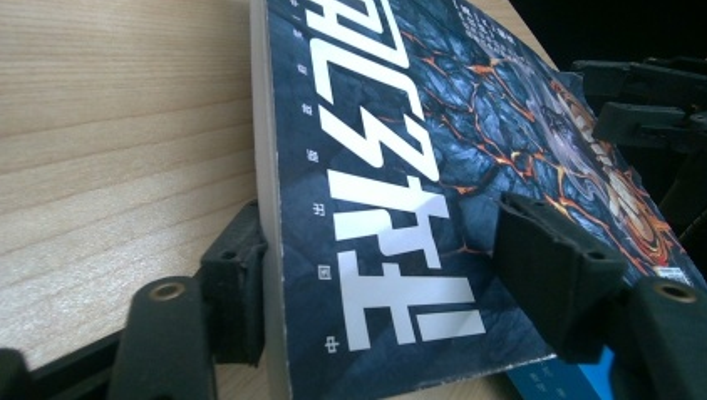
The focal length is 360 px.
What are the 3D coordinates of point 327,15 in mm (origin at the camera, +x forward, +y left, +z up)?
(121, 9, 62)

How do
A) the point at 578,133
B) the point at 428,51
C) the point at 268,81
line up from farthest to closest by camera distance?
the point at 578,133
the point at 428,51
the point at 268,81

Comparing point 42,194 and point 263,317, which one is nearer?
point 263,317

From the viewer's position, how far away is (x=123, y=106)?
120mm

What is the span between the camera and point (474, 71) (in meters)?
0.176

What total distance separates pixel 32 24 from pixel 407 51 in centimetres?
12.8

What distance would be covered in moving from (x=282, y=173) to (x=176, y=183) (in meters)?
0.058

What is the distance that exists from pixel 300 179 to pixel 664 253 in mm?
217

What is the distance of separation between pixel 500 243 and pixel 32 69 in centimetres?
14.5

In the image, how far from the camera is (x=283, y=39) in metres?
0.098

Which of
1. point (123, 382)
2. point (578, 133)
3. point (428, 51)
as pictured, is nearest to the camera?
point (123, 382)

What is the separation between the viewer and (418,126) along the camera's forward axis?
4.72 inches

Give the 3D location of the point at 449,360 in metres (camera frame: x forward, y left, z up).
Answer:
(0.080, -0.021, -0.035)

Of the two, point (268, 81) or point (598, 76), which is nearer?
point (268, 81)

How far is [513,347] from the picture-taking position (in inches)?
3.52

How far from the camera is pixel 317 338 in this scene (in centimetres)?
6.8

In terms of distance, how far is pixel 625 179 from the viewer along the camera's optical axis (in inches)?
8.77

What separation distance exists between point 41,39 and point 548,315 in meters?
0.163

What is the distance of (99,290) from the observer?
0.314 feet

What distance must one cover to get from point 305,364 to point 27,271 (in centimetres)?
7.6

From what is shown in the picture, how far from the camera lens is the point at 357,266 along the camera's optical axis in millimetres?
79

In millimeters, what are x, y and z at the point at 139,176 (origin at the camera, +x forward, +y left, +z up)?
(114, 67, 7)

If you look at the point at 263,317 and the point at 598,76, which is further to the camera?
the point at 598,76
